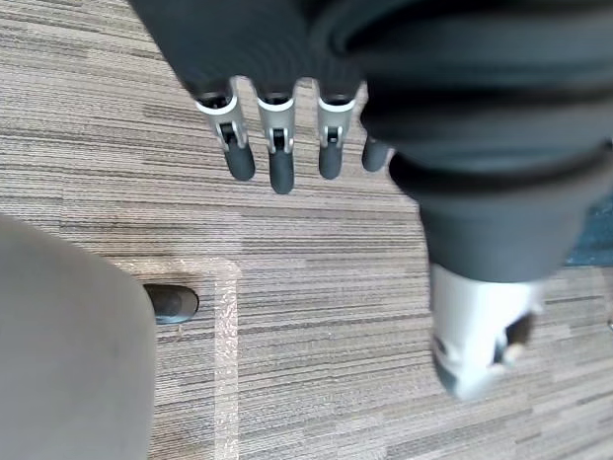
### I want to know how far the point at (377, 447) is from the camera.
58.9 centimetres

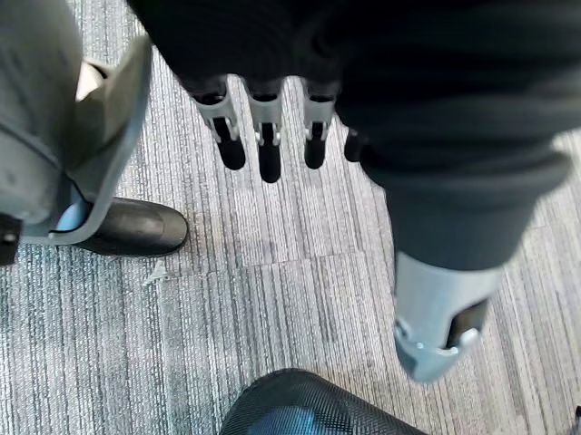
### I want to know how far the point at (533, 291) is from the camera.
52.3 centimetres

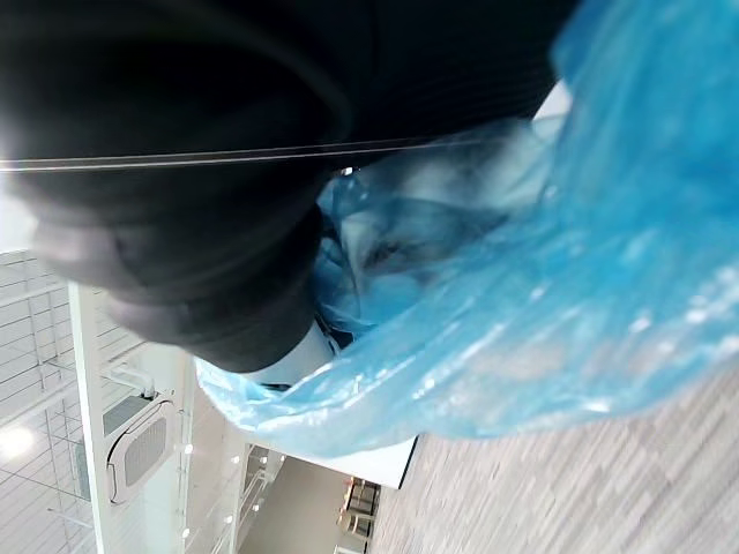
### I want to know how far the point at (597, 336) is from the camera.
17.4 centimetres

